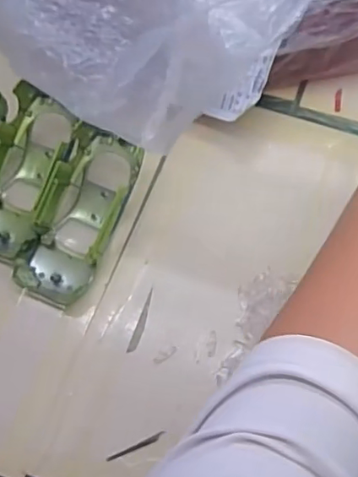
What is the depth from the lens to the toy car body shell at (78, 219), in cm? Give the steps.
Edge pixels: (111, 134), (40, 300)
Actual size across the line of sight ≈ 13.6 cm
Apparent size = sqrt((111 - 40)^2 + (300 - 134)^2) = 181 px
Focal length ≈ 550 px
Depth = focal length * actual size / apparent size = 550 * 13.6 / 181 = 41.3 cm
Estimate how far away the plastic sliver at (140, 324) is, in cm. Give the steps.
Edge pixels: (153, 287), (128, 353)
Actual size across the line of sight ≈ 5.1 cm
Apparent size = sqrt((153 - 128)^2 + (353 - 287)^2) = 71 px
Depth = focal length * actual size / apparent size = 550 * 5.1 / 71 = 39.5 cm
